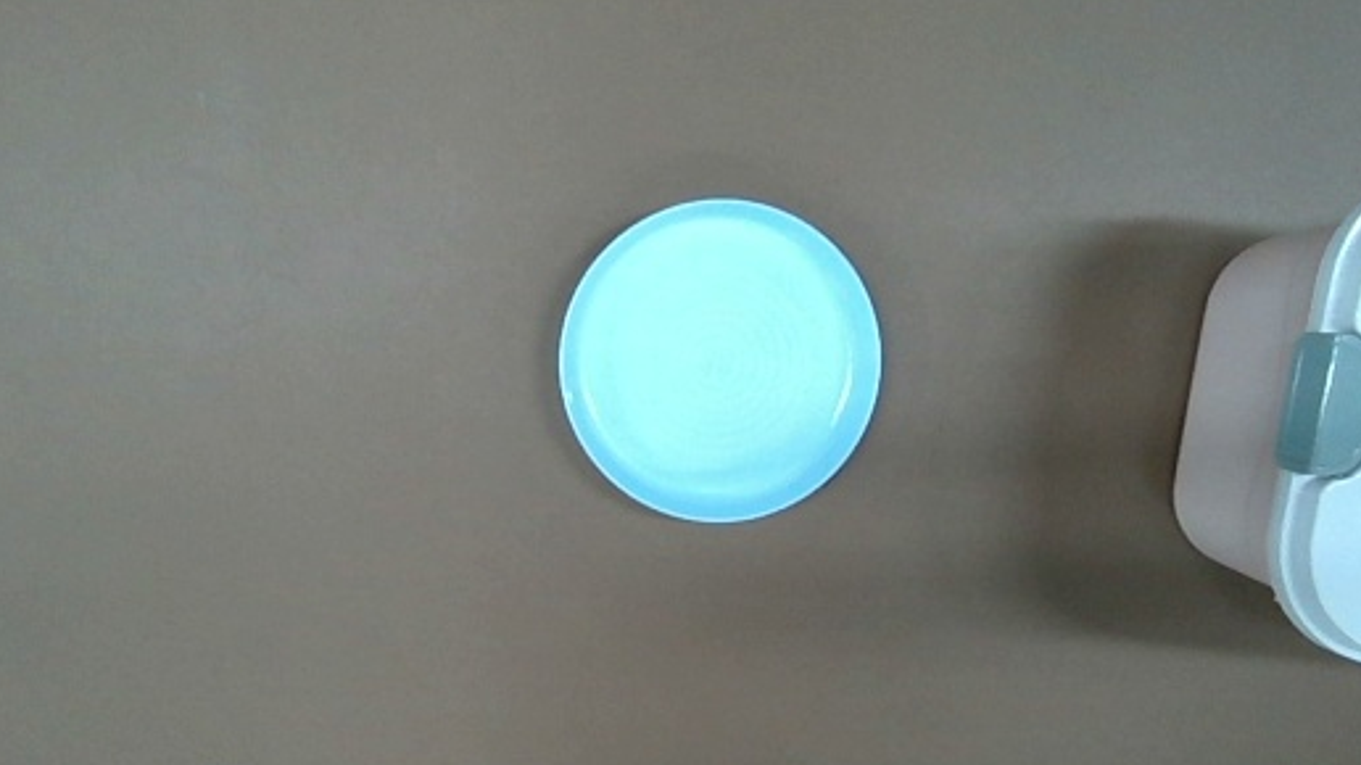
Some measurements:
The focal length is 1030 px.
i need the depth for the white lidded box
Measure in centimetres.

47.1

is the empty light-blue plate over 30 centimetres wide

No

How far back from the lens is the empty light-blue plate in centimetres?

60.3

